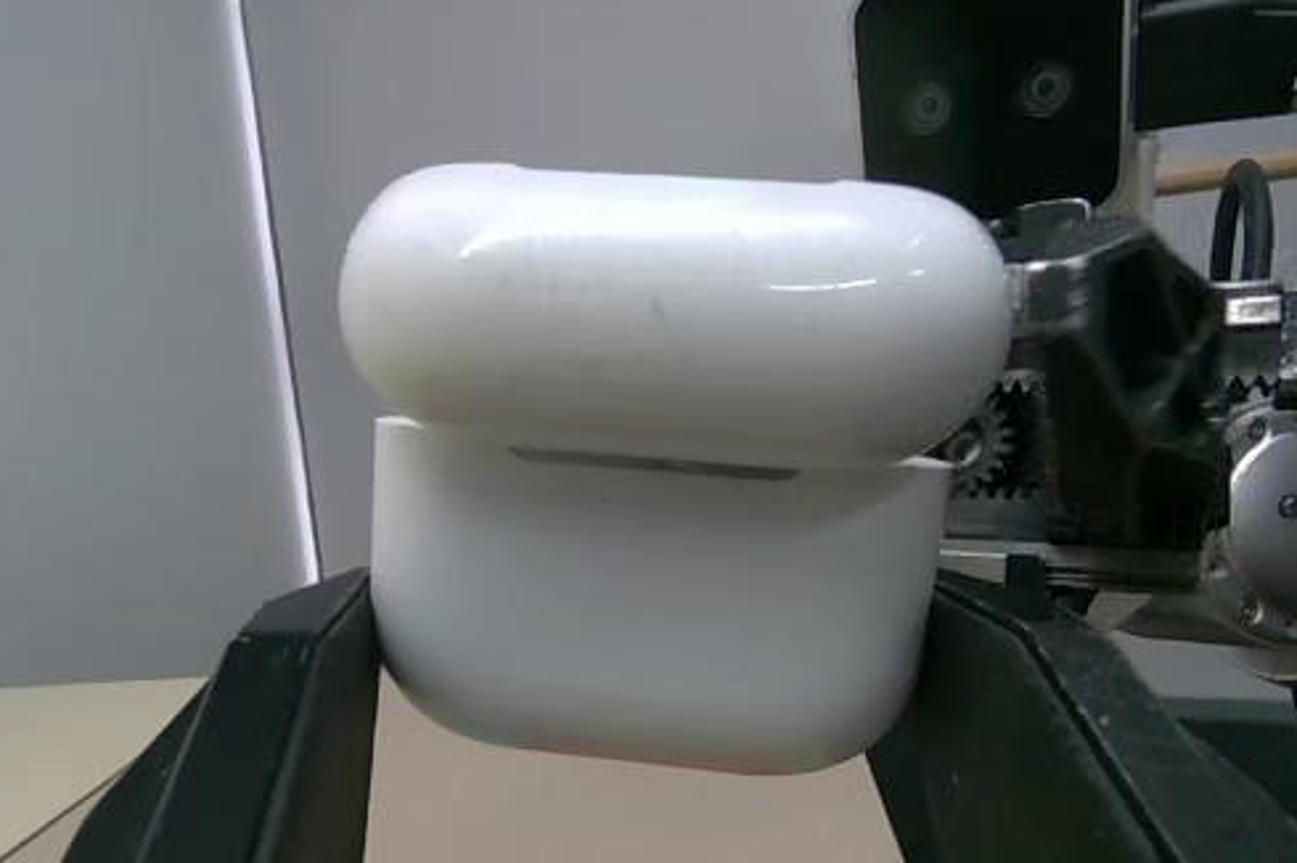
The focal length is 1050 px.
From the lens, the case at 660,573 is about 3.4 in away.
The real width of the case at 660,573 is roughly 1.9 in.
